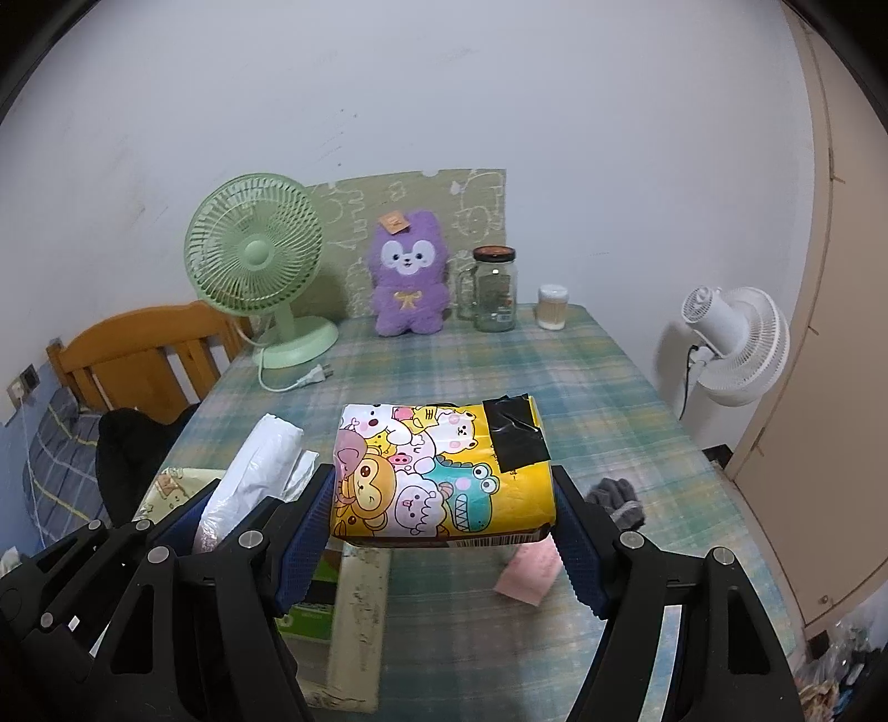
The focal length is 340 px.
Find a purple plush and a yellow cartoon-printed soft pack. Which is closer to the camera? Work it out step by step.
Purple plush: pixel (411, 296), depth ≈ 55.1 cm
Yellow cartoon-printed soft pack: pixel (420, 475), depth ≈ 10.4 cm
Comparison: 10.4 < 55.1
Closer: yellow cartoon-printed soft pack
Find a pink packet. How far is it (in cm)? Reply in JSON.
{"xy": [525, 580], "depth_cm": 22.4}
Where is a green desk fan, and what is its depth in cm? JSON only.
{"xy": [254, 239], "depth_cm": 38.0}
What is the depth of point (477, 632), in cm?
20.4
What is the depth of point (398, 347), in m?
0.56
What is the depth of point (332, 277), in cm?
62.6
